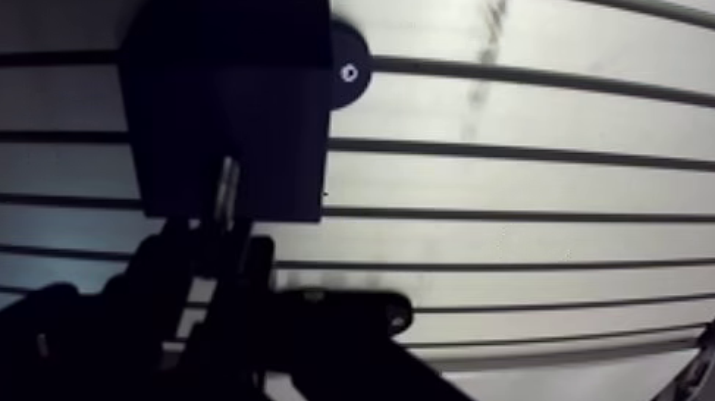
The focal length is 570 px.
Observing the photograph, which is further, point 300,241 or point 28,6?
point 300,241

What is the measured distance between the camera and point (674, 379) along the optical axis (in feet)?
1.780

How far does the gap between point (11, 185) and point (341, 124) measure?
205 mm

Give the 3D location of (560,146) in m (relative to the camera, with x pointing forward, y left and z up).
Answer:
(0.306, -0.116, 0.030)

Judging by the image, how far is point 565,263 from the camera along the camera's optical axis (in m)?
0.389

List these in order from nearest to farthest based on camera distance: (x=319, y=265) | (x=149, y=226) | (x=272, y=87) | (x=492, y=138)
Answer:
1. (x=272, y=87)
2. (x=492, y=138)
3. (x=149, y=226)
4. (x=319, y=265)

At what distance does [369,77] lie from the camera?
10.10 inches

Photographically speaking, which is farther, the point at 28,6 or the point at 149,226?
the point at 149,226

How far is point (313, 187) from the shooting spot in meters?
0.218

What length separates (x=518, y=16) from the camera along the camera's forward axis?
0.814 feet

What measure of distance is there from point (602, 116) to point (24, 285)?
0.406 metres

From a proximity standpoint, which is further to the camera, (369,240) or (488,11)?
(369,240)

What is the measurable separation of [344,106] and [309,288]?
0.159 meters

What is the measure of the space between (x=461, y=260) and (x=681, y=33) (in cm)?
20.2

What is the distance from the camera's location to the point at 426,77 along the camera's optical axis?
0.882ft

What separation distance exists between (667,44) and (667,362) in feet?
1.230

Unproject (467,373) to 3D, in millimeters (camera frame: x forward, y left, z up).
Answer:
(465, -97, -149)

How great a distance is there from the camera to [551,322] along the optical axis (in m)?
0.438

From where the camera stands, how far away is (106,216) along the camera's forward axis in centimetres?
32.0

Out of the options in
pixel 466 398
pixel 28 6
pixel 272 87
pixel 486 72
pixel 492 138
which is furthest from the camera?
pixel 492 138

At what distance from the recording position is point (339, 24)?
0.244 metres

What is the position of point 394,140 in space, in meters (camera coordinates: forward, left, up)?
(0.294, -0.019, 0.031)

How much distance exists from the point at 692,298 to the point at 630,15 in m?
0.317
